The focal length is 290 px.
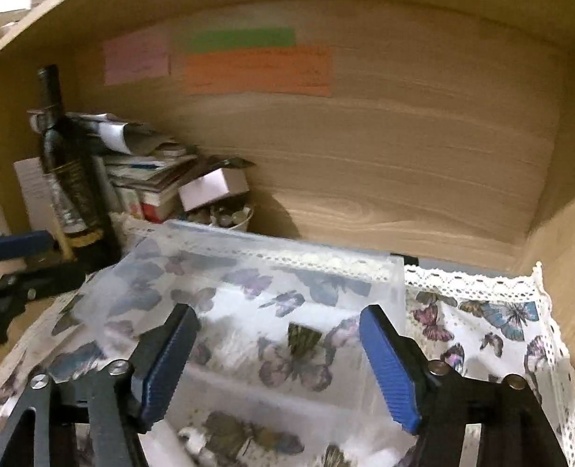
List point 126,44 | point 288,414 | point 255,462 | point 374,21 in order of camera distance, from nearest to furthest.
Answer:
point 255,462, point 288,414, point 374,21, point 126,44

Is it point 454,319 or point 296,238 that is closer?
point 454,319

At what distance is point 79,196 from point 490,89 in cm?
52.3

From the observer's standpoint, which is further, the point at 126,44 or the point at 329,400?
the point at 126,44

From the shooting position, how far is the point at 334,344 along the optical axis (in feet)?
0.861

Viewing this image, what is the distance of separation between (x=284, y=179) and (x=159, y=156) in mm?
178

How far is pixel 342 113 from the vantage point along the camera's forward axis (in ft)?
1.104

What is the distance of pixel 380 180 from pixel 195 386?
12.71 inches

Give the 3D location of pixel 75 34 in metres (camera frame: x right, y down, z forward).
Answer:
(-0.355, -0.344, 0.304)

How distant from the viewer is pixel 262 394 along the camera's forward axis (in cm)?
21.7

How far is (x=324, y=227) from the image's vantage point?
0.426 meters

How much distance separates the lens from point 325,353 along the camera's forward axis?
0.254m

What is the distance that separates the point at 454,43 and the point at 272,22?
22.4cm

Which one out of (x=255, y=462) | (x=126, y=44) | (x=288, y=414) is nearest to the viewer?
(x=255, y=462)

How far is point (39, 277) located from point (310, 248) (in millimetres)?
305

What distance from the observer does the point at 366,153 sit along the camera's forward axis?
35.5 cm

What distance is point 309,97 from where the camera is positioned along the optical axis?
1.104 feet

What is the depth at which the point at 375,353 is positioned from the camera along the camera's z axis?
0.314 feet

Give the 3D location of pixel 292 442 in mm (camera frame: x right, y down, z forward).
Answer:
(6, 160, 181)

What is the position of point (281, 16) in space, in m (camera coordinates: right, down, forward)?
(-0.005, -0.269, 0.285)

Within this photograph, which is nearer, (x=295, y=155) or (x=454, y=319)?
(x=454, y=319)

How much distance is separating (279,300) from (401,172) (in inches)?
8.80

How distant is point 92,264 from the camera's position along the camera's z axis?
33.5 centimetres
